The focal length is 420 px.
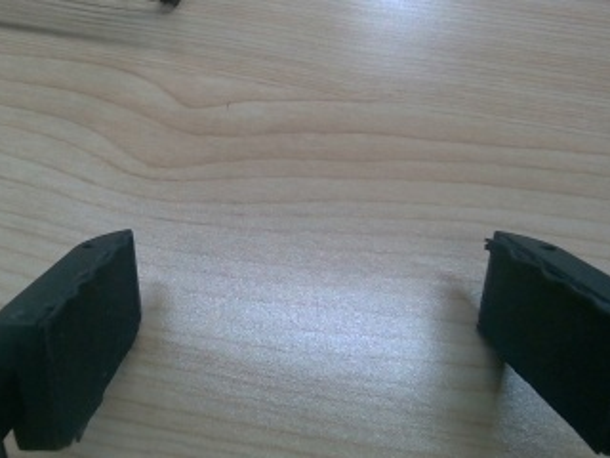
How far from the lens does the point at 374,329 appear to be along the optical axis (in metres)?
0.103

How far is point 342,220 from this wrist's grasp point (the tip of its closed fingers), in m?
0.014

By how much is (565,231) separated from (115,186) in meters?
0.127

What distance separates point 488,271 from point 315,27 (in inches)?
4.39

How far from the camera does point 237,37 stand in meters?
0.149

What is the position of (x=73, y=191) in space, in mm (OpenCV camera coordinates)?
(-67, -11, 114)

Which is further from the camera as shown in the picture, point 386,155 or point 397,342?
point 386,155

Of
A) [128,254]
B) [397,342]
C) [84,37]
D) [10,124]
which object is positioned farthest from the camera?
[84,37]

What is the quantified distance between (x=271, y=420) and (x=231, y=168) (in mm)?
69

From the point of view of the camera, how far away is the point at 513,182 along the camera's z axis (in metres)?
0.126

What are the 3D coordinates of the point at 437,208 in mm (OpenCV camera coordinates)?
(37, -6, 120)

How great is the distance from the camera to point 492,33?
15.6 centimetres

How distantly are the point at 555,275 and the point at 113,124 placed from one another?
12.3cm

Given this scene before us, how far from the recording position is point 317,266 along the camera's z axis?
10.9cm

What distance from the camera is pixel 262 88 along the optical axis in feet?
0.452

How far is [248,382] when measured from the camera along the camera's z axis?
94 mm

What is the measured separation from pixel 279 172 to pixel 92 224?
0.055 metres

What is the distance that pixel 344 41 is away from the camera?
15.1 centimetres

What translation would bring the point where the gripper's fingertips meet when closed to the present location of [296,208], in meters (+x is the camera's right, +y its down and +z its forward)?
(-0.003, -0.012, 0.004)

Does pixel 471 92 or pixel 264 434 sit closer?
pixel 264 434

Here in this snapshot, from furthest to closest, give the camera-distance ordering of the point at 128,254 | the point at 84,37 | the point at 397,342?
the point at 84,37 > the point at 397,342 > the point at 128,254

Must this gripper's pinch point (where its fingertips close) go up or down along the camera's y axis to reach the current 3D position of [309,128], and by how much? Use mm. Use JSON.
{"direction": "up", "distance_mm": 38}

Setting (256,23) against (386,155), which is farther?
(256,23)

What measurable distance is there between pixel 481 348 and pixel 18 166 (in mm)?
137

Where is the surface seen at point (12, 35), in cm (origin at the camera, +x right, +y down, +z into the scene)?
(-10.8, -7.2, 14.4)

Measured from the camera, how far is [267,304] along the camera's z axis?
0.103 metres

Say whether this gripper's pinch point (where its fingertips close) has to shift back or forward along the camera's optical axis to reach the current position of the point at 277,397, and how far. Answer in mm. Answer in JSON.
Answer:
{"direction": "back", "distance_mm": 19}
